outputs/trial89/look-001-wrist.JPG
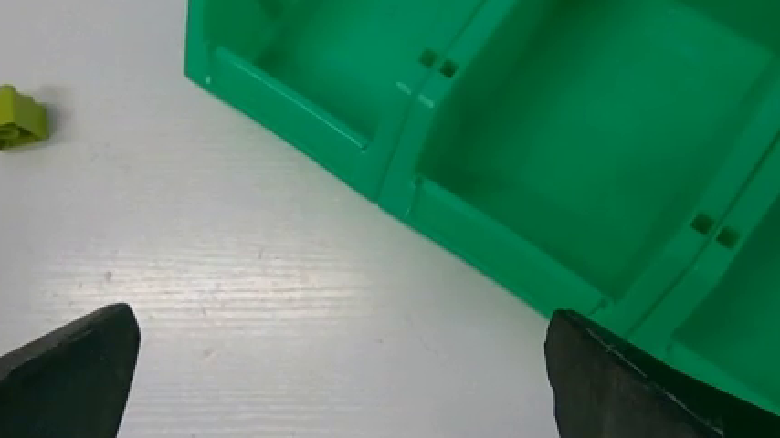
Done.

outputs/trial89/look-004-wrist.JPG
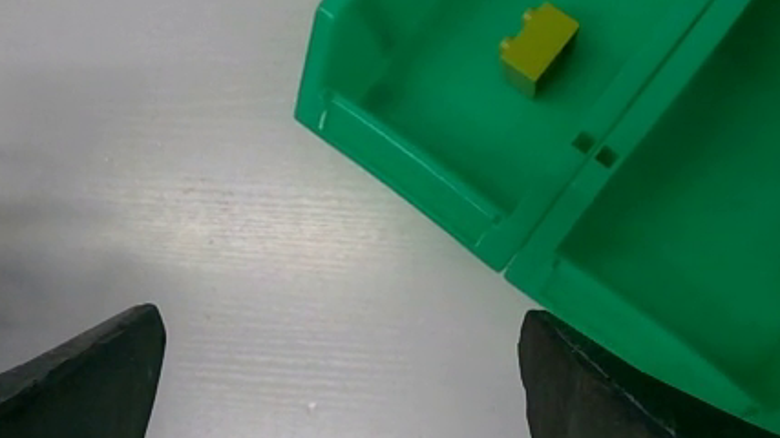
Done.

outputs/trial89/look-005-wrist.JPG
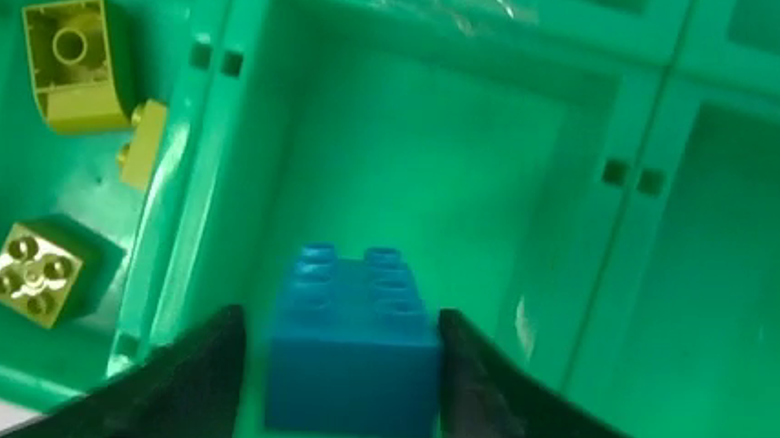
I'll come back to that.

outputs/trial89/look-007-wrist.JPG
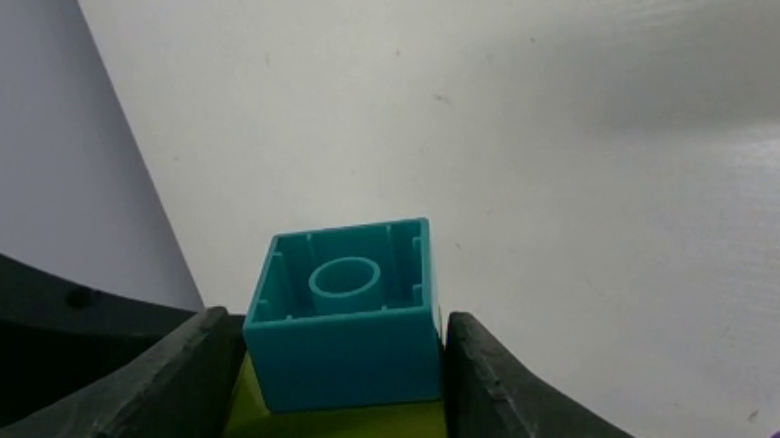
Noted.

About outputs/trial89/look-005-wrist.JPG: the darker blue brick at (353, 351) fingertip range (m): 0.023
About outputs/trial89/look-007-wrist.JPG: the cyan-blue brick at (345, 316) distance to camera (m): 0.123
